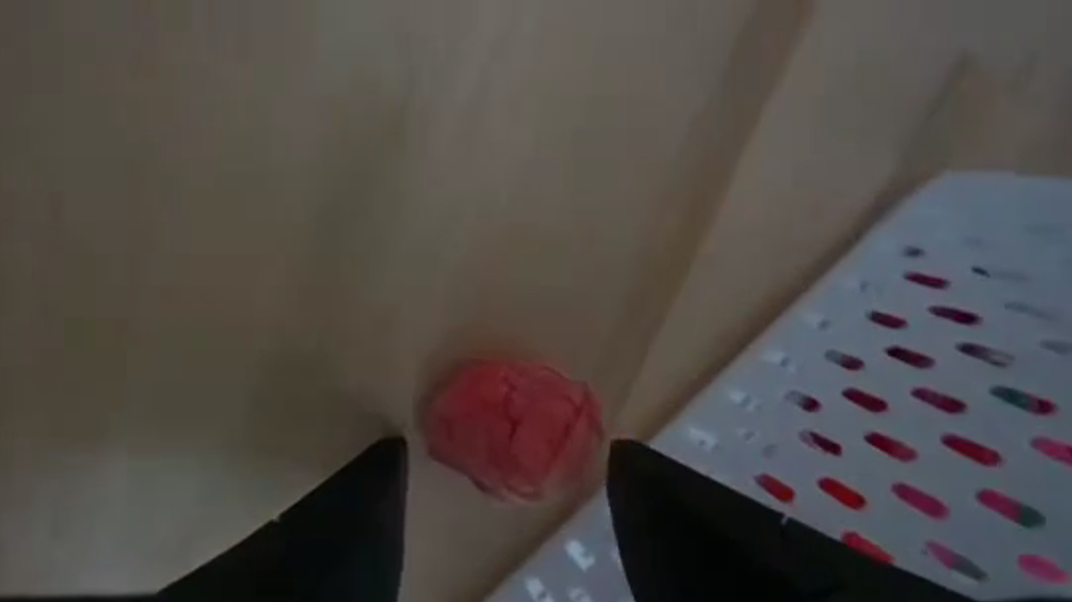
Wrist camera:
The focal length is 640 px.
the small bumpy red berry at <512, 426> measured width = 1.2 in
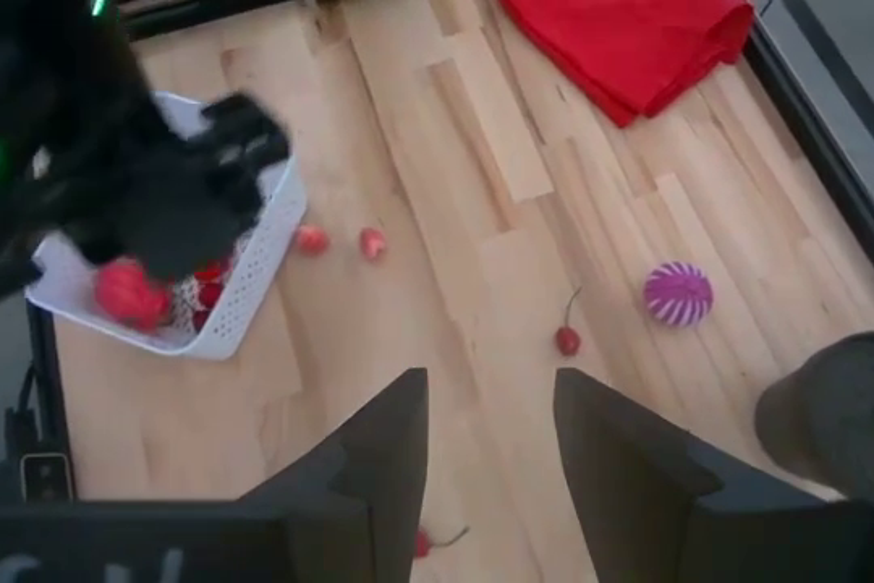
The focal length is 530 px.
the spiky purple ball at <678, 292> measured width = 2.1 in
